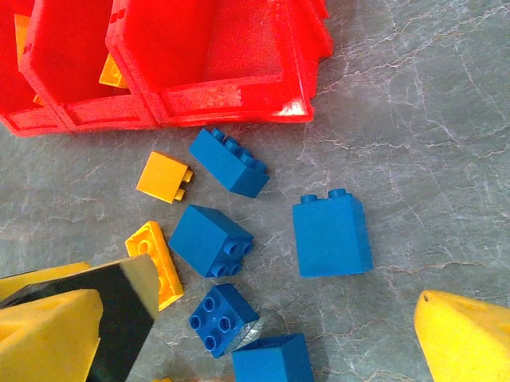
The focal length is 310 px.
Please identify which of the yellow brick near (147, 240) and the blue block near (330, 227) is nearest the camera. That would be the blue block.
